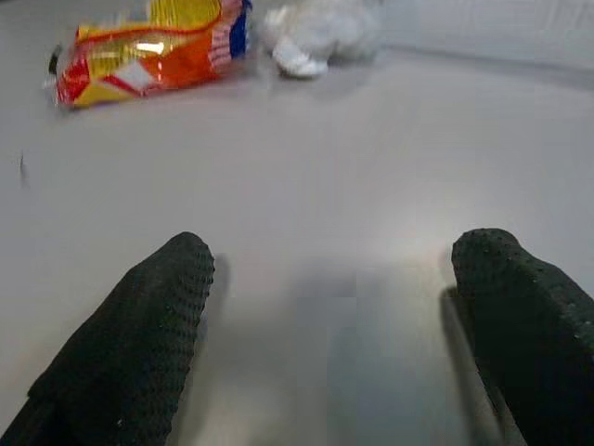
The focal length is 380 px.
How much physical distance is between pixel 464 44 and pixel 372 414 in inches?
7.60

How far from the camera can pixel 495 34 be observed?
19.0cm

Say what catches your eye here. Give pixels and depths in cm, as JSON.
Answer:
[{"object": "crumpled tissue", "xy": [320, 32], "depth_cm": 19.2}]

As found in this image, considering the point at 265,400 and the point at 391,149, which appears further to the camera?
the point at 391,149

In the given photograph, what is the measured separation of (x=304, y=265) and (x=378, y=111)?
8.8 centimetres

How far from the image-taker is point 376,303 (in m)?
0.103

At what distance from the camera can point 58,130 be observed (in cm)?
18.3

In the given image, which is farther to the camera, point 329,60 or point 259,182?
point 329,60

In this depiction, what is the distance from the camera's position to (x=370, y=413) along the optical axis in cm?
8.5

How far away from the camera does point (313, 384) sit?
9.0 centimetres

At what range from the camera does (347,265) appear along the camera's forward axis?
4.38 inches

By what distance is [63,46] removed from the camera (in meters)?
0.224

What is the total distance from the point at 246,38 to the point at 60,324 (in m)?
0.162

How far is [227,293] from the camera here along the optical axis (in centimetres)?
10.8

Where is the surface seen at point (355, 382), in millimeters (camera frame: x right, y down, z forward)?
(13, 38, 90)

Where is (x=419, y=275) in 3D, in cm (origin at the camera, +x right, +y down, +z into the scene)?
(3.4, 1.5, 10.8)

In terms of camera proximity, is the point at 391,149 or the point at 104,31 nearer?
the point at 391,149

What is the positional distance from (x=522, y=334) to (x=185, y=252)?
7.1cm
